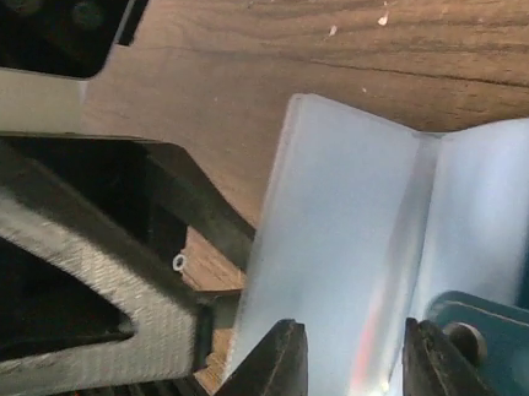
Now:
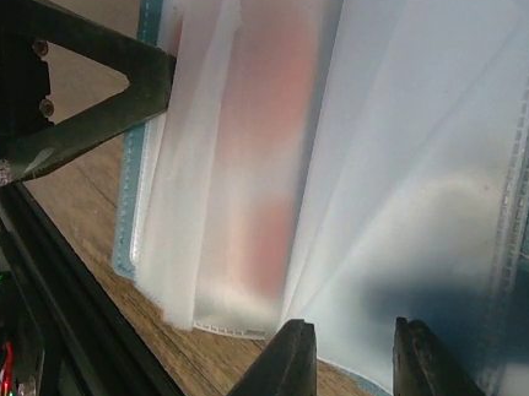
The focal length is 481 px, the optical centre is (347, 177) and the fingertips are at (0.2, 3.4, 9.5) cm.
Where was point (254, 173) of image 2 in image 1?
[350, 293]
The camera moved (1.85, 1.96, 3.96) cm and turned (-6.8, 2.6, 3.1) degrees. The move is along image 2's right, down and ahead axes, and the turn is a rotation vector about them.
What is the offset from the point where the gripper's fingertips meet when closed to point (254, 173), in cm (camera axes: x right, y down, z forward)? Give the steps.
Match in image 1: (350, 293)
Lens distortion: small
Corrected for the turn = (350, 293) rotated by (6.8, -2.6, -3.1) degrees = (333, 234)
Disparity in x = 333 − 254 = 79 px
Pixels from centre = 333 − 347 = -14 px
Depth = (focal length × move right − pixels from centre × move ahead) / disparity = (481 × 1.85 − (-14) × 3.96) / 79 = (889.85 − (-55.44)) / 79 = 945.29 / 79 = 12.0 cm
Right of the camera = (x − centre x) × depth / focal length = (254 − 347) × 12.0 / 481 = -2.3 cm
Down from the camera = (y − centre y) × depth / focal length = (173 − 177) × 12.0 / 481 = -0.1 cm
Offset = (right, down, depth) − fingertips = (-2.3, -0.1, 12.0) − (0.2, 3.4, 9.5) = (-2.5, -3.5, 2.5) cm
Would closing now pinch that exact spot? no
